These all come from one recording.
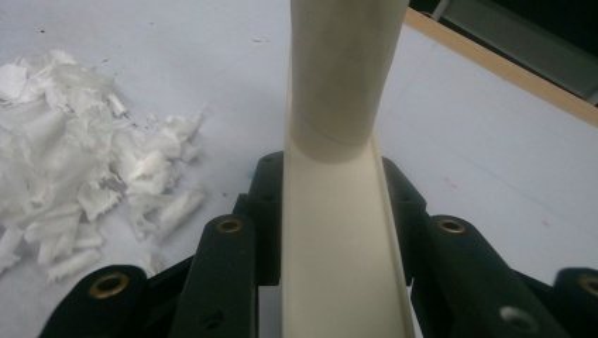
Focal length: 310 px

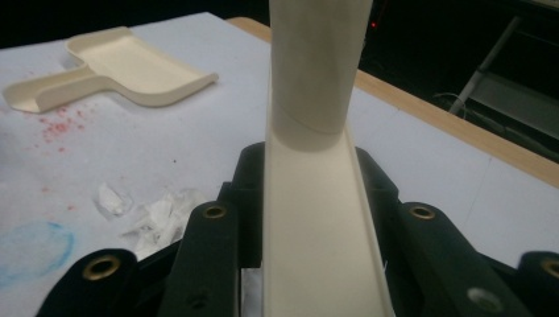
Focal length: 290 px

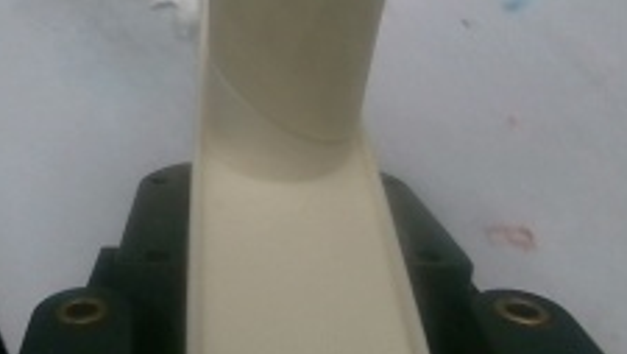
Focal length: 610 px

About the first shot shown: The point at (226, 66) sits 23.4 cm from the camera.
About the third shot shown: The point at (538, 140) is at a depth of 22.2 cm.
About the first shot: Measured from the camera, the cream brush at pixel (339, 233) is 7.6 cm away.
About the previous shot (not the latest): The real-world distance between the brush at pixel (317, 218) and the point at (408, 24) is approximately 189.0 cm.
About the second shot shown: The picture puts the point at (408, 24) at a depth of 163.3 cm.
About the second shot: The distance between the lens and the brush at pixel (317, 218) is 7.6 cm.
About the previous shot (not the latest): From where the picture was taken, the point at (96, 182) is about 23.1 cm away.
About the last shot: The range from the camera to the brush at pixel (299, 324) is 7.6 cm.
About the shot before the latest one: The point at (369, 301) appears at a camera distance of 6.2 cm.
